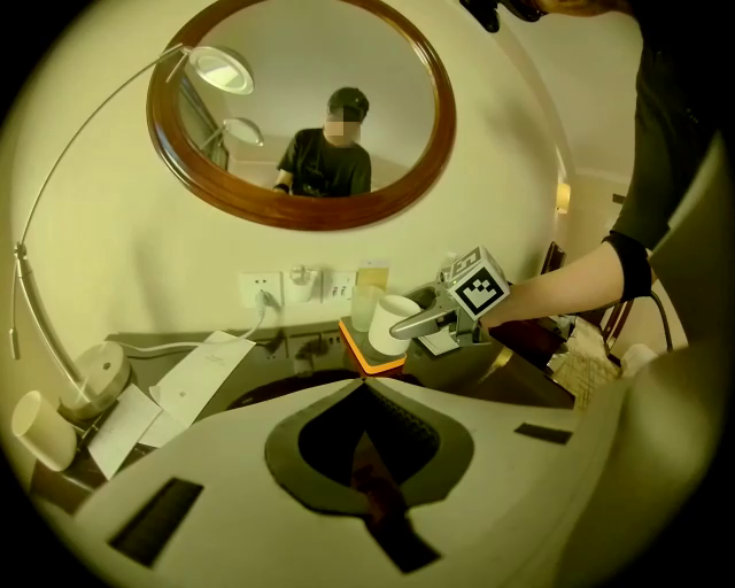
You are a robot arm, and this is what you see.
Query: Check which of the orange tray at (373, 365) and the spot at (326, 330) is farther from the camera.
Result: The spot at (326, 330) is the farther one.
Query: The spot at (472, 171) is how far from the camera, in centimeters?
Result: About 49.8 cm.
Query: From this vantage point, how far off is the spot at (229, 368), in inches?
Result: About 10.4 in.
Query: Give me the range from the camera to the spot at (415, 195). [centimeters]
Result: Roughly 41.6 cm from the viewpoint.
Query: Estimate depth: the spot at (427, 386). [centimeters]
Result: 30.2 cm from the camera.
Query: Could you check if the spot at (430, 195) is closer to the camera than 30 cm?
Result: No
